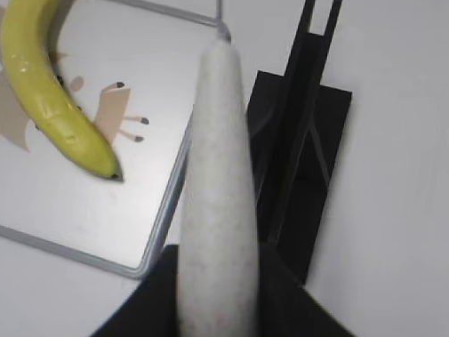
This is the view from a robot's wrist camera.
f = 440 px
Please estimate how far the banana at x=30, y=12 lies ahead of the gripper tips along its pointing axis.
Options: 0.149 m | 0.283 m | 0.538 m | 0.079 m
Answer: 0.283 m
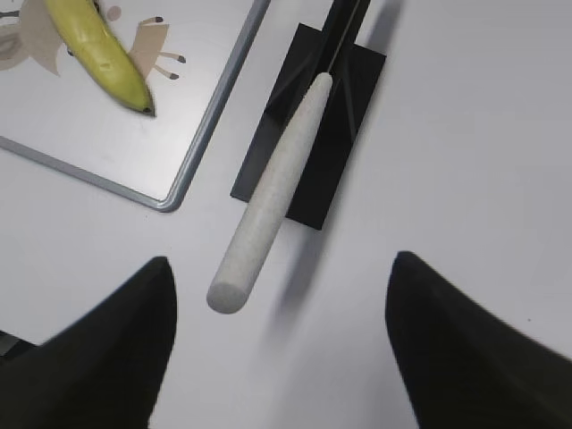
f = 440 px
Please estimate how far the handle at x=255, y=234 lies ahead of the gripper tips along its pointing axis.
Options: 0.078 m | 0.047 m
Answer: 0.078 m
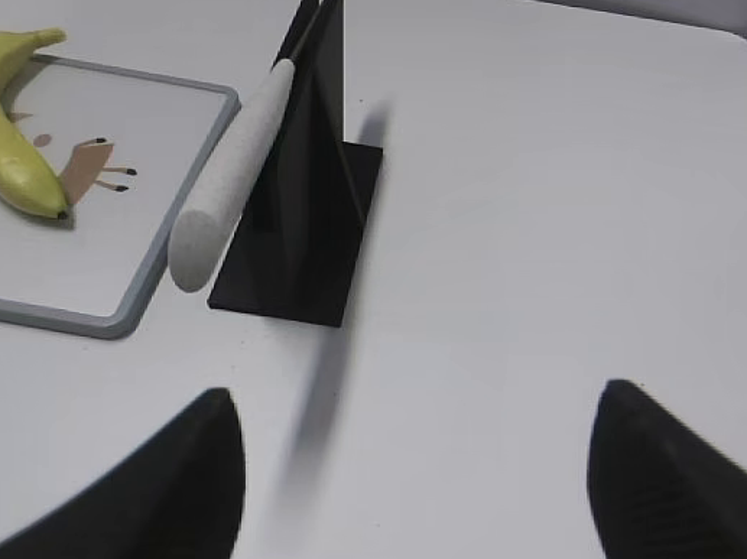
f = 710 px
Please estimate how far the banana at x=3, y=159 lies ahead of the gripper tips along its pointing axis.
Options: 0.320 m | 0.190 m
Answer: 0.320 m
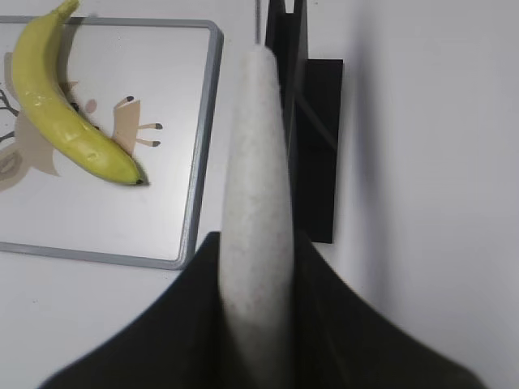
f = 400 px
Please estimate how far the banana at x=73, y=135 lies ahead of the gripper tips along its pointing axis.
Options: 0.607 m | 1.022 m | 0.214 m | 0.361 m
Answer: 0.214 m
